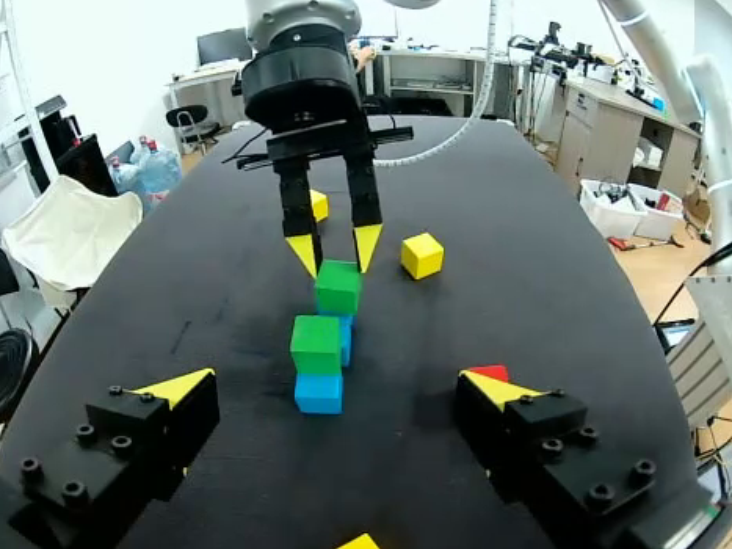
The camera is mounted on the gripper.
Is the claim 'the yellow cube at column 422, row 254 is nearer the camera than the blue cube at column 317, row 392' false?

yes

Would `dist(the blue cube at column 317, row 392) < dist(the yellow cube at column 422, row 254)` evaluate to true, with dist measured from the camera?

yes

